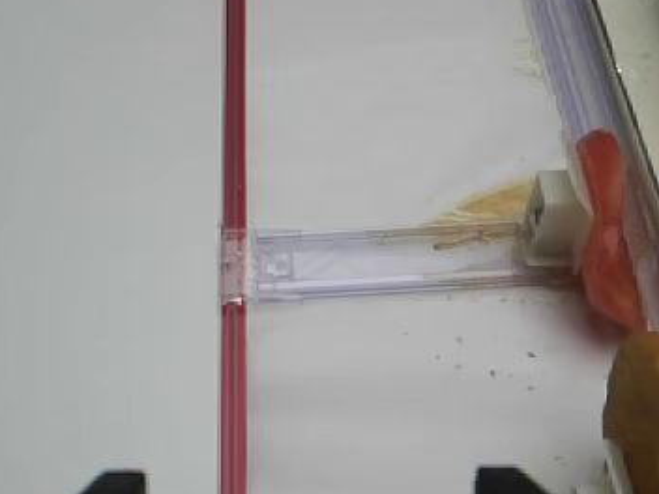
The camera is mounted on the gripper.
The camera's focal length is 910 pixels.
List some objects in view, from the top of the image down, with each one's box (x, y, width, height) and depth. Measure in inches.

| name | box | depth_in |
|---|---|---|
| red pepper | [577, 129, 71, 204] | 14.3 |
| clear plastic strip | [227, 223, 346, 80] | 16.2 |

